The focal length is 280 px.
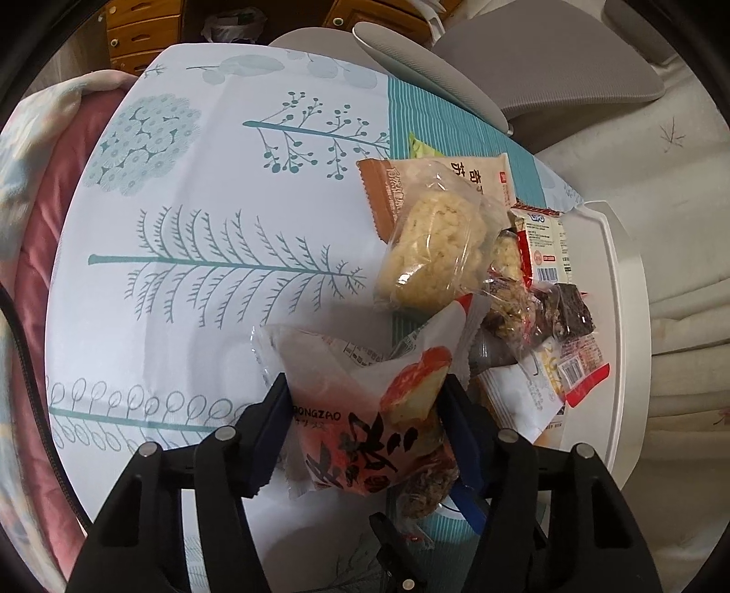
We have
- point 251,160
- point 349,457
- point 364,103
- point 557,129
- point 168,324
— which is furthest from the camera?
point 557,129

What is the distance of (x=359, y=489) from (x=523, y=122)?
2.308ft

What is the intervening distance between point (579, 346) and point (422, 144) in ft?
0.62

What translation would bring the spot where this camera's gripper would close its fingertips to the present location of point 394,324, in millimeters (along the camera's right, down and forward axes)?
(20, -26, 42)

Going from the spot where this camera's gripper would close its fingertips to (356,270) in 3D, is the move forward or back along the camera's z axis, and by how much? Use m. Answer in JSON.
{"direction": "forward", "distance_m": 0.035}

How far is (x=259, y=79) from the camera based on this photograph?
15.5 centimetres

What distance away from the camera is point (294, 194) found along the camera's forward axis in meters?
0.16

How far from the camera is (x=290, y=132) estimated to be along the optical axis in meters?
0.16

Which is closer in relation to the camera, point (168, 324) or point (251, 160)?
point (168, 324)

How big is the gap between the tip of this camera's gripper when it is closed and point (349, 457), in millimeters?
41

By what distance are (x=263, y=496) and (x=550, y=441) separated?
21.3cm

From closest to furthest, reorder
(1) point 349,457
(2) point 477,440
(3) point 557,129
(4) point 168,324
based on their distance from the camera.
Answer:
1. (2) point 477,440
2. (1) point 349,457
3. (4) point 168,324
4. (3) point 557,129

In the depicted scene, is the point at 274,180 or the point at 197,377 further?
the point at 274,180

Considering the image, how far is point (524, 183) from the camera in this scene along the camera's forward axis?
0.28 meters

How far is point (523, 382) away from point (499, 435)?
0.257 feet

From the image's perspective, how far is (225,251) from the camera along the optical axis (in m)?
0.14

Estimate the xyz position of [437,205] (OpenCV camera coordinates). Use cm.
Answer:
(4.1, -5.8, 14.6)

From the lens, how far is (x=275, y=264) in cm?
14.7

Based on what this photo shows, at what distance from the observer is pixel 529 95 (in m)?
0.30

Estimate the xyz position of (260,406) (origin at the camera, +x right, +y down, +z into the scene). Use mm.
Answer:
(-36, 34, 90)

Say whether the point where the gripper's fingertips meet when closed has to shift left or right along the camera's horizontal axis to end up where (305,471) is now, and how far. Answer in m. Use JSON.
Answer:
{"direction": "left", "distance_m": 0.027}

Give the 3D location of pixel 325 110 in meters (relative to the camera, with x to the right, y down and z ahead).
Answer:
(-0.029, -0.152, 0.174)

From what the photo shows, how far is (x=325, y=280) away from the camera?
15.7 centimetres

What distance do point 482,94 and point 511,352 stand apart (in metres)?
0.34

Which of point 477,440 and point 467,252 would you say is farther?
point 467,252

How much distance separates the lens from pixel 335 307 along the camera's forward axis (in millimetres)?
158

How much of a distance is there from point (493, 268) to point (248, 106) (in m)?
0.22
